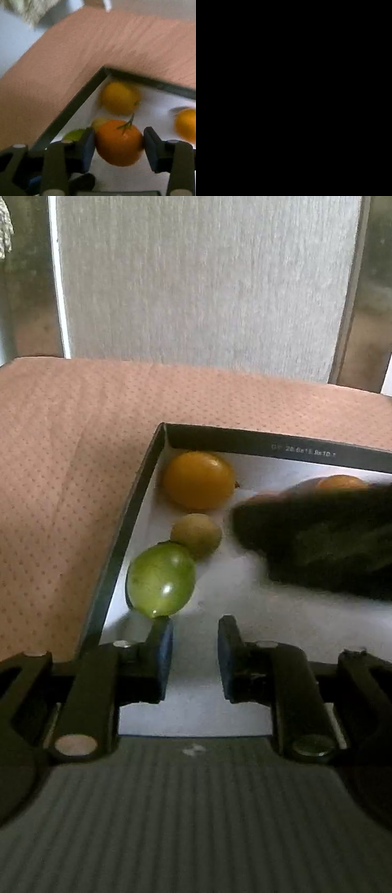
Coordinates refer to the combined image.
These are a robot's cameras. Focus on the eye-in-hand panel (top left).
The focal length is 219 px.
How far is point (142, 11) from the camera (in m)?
0.395
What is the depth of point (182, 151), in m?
0.085
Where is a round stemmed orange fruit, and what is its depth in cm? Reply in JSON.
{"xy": [118, 143], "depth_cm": 11.7}
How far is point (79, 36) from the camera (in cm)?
36.3
